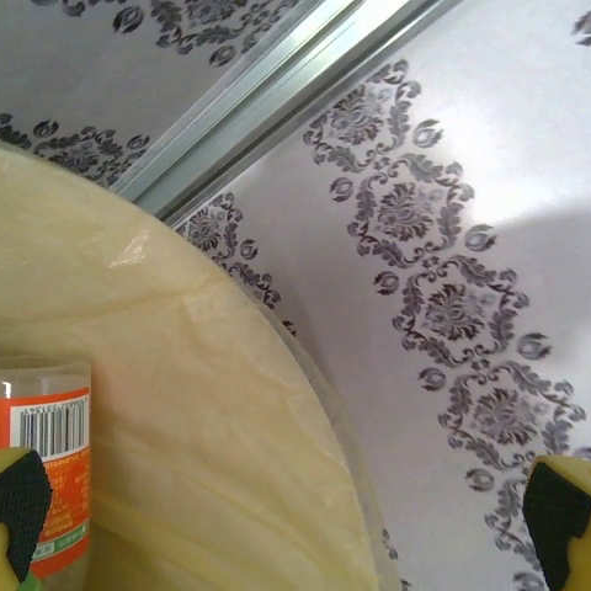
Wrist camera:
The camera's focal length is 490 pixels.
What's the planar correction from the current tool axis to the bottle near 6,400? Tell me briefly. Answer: Shift 11.2 centimeters to the left and 4.9 centimeters down.
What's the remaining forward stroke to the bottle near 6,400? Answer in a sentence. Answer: The forward offset of the bottle near 6,400 from the gripper's fingertips along the tool axis is 8.6 centimeters.
